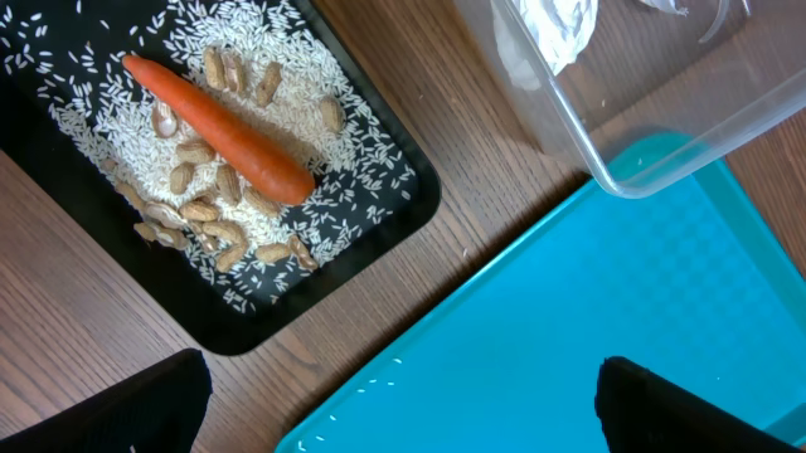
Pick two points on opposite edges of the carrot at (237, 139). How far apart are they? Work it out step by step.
Physical size ≈ 12.5 cm
Opposite edges: (150, 60), (304, 200)
Size in pixels = sqrt((304 - 150)^2 + (200 - 60)^2) = 208 px
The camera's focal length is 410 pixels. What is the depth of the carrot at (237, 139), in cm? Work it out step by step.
Depth = focal length * physical size / size in pixels = 410 * 12.5 / 208 = 24.6 cm
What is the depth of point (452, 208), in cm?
29.0
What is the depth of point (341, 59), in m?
0.256
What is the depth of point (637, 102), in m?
0.279
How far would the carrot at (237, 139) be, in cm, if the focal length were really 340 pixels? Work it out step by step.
Depth = focal length * physical size / size in pixels = 340 * 12.5 / 208 = 20.4 cm
